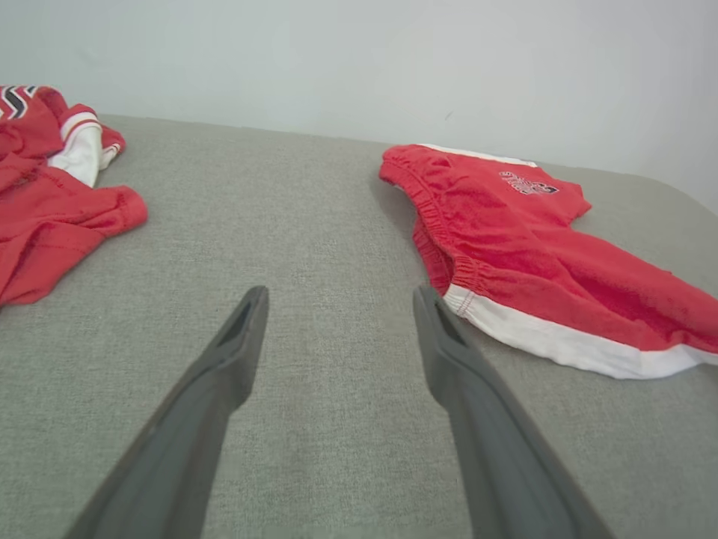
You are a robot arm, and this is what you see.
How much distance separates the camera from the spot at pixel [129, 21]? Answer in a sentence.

The depth is 45.6 cm.

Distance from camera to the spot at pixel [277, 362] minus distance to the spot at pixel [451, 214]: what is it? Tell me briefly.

-7.0 cm.

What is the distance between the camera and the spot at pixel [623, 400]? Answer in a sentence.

Its depth is about 26.7 cm.

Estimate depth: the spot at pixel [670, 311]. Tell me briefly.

Around 29.5 cm.

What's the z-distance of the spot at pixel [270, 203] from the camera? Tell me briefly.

About 30.9 cm from the camera.

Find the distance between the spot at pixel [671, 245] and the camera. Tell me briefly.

Somewhere near 43.3 cm.

